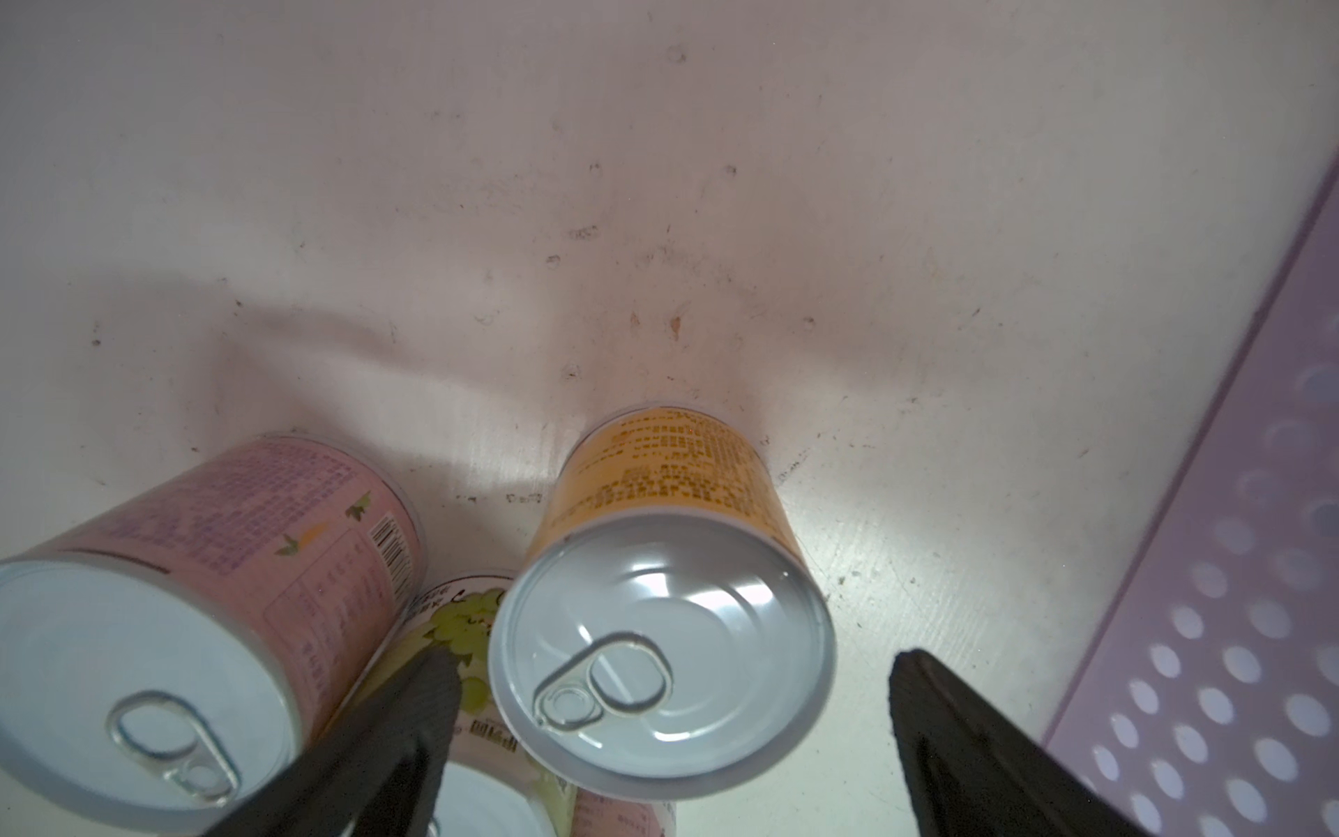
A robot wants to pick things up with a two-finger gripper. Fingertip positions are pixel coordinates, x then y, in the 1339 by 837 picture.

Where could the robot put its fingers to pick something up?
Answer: [[501, 575], [825, 574]]

